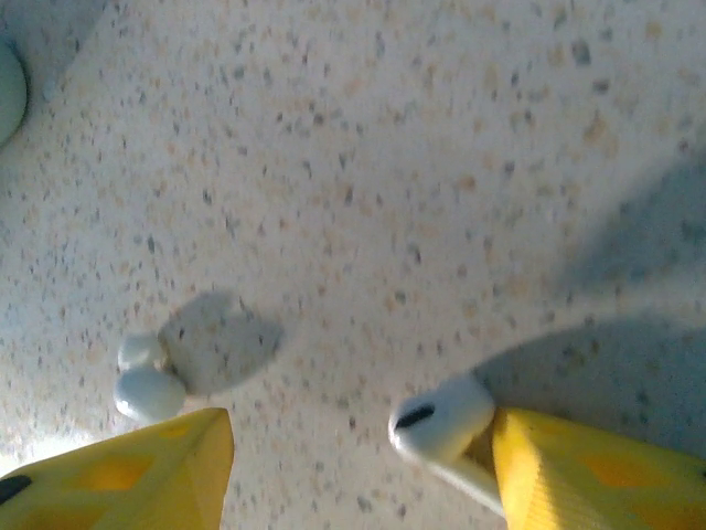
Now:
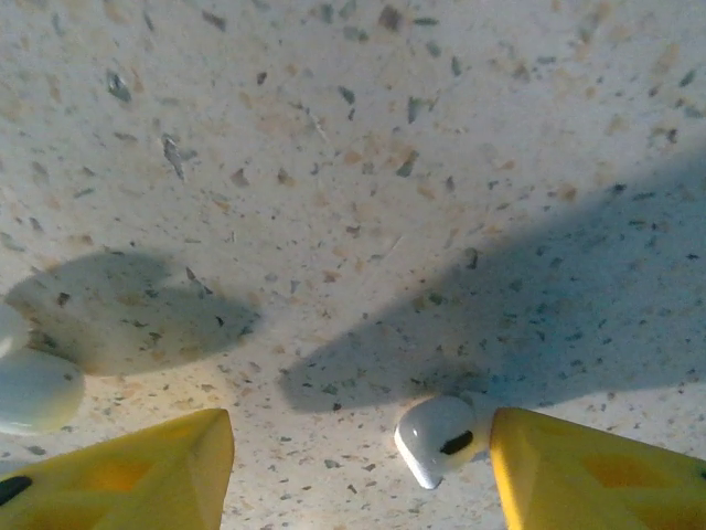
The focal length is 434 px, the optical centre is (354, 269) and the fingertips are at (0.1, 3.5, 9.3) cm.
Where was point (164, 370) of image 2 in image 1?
[232, 388]
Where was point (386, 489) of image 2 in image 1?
out of view
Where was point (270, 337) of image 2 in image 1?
[292, 350]
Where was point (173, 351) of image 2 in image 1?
[236, 371]
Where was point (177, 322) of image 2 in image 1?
[236, 345]
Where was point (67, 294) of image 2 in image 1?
[183, 329]
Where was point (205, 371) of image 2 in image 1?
[255, 388]
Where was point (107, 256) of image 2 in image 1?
[201, 298]
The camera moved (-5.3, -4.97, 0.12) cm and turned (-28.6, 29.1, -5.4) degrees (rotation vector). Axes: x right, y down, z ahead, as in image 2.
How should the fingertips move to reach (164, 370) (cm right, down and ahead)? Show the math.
Match in image 1: (232, 388)
Lens distortion: small
Without the rotation = (232, 388) rotated by (28.6, -29.1, 5.4) degrees = (-83, 134)
Disparity in x = -83 - 164 = -247 px
Pixels from centre = -83 - 354 = -437 px
Depth = (focal length * move right - pixels from centre * move ahead) / disparity = (434 * (-5.3) - (-437) * 0.12) / (-247) = (-2300.2 - (-52.44)) / (-247) = -2247.76 / (-247) = 9.1 cm
Right of the camera = (x - centre x) * depth / focal length = (164 - 354) * 9.1 / 434 = -4.0 cm
Down from the camera = (y - centre y) * depth / focal length = (370 - 269) * 9.1 / 434 = 2.1 cm
From the fingertips = (right, down, depth) - fingertips = (-4.0, 2.1, 9.1) - (0.1, 3.5, 9.3) = (-4.1, -1.4, -0.2) cm
Between the fingers? maybe
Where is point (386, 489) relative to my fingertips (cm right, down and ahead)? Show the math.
Match in image 1: out of view, so can't triangulate
Estimated depth: about 11.6 cm
Right of the camera = (x - centre x) * depth / focal length = (386 - 354) * 11.6 / 434 = 0.9 cm
Down from the camera = (y - centre y) * depth / focal length = (489 - 269) * 11.6 / 434 = 5.9 cm
From the fingertips = (right, down, depth) - fingertips = (0.9, 5.9, 11.6) - (0.1, 3.5, 9.3) = (0.8, 2.4, 2.3) cm
Between the fingers? no
